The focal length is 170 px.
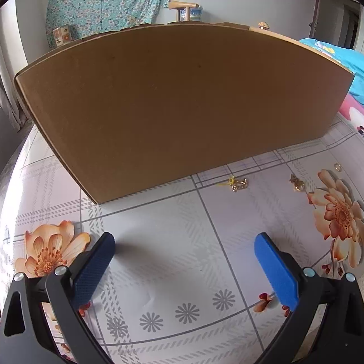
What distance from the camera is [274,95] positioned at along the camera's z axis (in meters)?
0.094

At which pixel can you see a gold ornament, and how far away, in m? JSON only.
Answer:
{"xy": [297, 183], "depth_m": 0.138}

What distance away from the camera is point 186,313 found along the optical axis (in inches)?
3.33

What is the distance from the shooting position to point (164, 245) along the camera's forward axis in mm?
112

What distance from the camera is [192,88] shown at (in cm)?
7.7

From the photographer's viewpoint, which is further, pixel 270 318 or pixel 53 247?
pixel 53 247

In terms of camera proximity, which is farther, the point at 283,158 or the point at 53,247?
the point at 283,158

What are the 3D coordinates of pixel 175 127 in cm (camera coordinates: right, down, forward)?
(-0.4, -3.1, 9.5)

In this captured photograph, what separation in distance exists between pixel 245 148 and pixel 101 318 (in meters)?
0.173

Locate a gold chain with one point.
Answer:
(238, 183)

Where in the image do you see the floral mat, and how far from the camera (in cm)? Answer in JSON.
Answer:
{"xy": [170, 252], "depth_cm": 10.9}

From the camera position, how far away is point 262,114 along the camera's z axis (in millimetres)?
109

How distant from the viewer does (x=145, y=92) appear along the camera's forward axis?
7.0cm

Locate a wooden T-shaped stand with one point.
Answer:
(187, 15)

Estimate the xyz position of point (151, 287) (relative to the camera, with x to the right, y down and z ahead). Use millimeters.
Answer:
(-20, 68, 95)

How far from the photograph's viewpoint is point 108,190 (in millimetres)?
118

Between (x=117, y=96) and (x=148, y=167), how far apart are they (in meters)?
0.056

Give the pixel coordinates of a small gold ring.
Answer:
(337, 167)

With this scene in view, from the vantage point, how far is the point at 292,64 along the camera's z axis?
73 mm

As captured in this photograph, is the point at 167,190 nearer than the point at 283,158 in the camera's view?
Yes

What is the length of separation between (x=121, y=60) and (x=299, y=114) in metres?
0.147

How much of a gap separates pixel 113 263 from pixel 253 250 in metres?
0.099

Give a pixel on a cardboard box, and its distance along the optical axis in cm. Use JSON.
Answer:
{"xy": [176, 106], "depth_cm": 8.3}
